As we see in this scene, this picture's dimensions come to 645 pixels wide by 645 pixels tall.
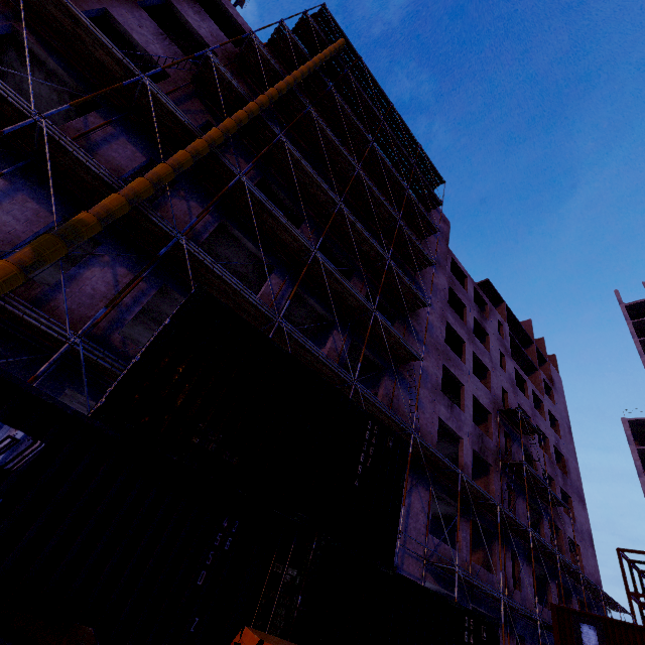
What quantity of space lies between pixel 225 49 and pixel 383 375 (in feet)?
61.1

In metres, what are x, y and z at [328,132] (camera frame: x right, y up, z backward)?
(0.30, 10.26, -17.42)

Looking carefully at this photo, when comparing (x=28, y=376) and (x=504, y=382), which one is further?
(x=504, y=382)

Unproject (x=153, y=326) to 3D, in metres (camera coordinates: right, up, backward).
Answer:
(-7.32, -0.15, -13.98)

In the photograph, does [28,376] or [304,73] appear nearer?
[28,376]

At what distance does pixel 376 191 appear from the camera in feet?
62.5

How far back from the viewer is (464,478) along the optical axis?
15.8 metres

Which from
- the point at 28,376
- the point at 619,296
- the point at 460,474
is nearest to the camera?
the point at 28,376

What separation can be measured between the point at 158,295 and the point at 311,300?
20.9 ft

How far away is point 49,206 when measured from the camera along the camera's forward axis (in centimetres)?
900

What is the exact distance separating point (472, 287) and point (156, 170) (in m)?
28.5

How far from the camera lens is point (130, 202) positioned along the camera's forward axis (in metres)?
7.81

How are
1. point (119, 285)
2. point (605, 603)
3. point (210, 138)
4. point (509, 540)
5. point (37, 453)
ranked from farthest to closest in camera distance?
point (605, 603), point (509, 540), point (210, 138), point (119, 285), point (37, 453)

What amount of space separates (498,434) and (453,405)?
6.03 meters

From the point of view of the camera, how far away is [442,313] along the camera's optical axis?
24.2 m

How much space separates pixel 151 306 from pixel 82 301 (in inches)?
159

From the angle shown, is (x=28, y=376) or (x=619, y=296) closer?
(x=28, y=376)

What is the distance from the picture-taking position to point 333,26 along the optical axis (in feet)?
73.5

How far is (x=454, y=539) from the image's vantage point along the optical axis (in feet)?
69.9

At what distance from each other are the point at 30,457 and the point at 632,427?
207 ft

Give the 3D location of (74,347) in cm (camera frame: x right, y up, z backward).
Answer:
(-536, -53, -695)

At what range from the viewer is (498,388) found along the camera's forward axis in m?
27.0

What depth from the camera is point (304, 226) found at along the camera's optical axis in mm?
16328
